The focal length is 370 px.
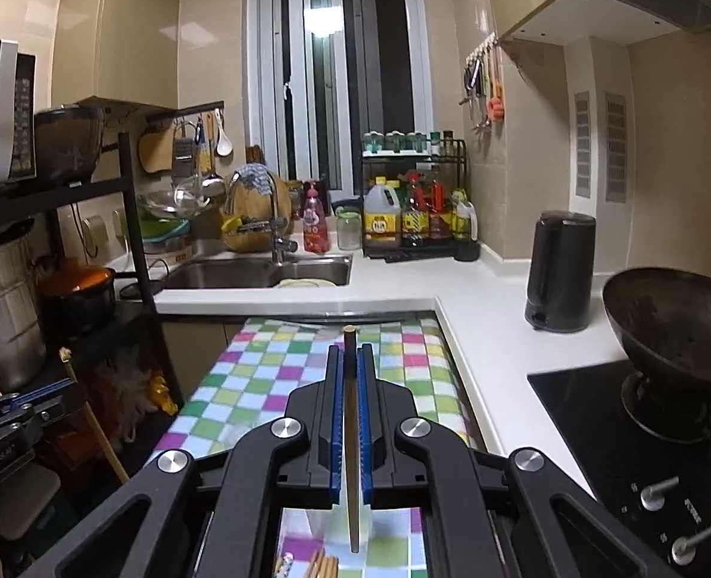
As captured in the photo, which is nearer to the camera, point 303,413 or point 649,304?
point 303,413

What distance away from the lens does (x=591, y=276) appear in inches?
26.12

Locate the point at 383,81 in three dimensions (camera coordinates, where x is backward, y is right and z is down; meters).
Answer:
(-1.340, 0.122, -0.857)

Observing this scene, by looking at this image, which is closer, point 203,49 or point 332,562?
point 332,562

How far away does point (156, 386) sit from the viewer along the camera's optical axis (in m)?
1.014

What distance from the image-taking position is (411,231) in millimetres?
1286

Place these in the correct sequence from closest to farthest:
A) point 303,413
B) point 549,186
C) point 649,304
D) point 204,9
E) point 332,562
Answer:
1. point 303,413
2. point 332,562
3. point 649,304
4. point 549,186
5. point 204,9

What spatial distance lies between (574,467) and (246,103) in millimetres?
1561

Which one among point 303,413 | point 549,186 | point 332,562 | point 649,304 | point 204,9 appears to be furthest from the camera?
point 204,9

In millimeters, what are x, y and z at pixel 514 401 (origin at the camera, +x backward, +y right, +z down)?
(-513, 246, 178)

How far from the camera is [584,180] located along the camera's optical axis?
84.2cm

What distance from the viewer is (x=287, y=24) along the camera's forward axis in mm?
1281

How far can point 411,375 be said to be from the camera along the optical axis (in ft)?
2.258

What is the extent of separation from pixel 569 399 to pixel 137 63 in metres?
1.548

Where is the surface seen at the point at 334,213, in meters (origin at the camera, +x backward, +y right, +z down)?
(-1.466, -0.086, -0.308)

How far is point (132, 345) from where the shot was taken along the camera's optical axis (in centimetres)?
102.1

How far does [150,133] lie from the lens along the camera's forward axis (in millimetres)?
1317

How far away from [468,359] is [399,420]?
596mm

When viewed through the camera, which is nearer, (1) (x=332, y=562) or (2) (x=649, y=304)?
(1) (x=332, y=562)

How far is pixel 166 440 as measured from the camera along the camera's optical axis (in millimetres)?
510

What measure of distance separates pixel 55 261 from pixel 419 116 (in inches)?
55.27

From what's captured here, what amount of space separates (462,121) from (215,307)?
3.701ft

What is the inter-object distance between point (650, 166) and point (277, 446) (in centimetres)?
106.1
